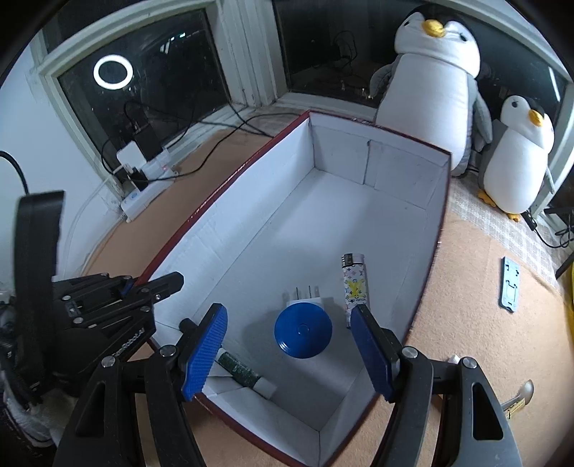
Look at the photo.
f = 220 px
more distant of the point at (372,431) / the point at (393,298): the point at (393,298)
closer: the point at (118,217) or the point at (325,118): the point at (325,118)
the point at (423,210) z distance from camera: 26.7 cm
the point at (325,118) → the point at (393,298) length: 23.2 cm
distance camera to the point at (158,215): 33.6 cm
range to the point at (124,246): 31.3 cm
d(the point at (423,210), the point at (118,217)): 53.6 cm
